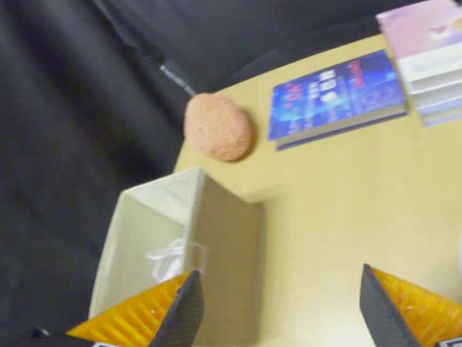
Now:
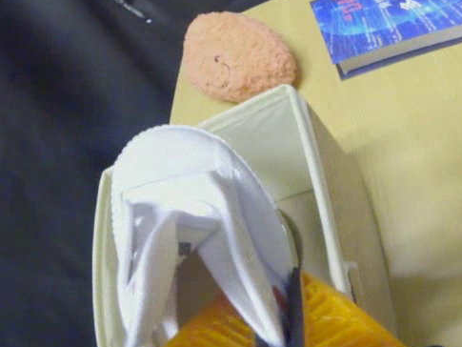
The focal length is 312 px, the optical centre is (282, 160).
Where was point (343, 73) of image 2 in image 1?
[277, 147]
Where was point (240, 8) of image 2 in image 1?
[237, 79]
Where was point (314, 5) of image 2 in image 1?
[275, 90]
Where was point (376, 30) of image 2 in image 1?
[299, 119]
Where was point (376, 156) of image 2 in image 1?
[276, 205]
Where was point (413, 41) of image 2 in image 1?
[322, 128]
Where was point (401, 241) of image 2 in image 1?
[272, 259]
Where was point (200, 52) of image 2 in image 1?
[192, 123]
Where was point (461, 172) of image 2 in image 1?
[319, 222]
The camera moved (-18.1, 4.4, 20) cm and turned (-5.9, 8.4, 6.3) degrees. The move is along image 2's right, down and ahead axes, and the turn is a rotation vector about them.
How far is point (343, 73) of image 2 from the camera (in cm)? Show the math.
In image 1: (277, 147)
Lens distortion: too large to triangulate
Depth by eye ~ 39.0 cm
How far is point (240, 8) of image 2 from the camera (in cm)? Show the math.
In image 1: (237, 79)
Lens distortion: too large to triangulate
Depth by eye ~ 65.7 cm
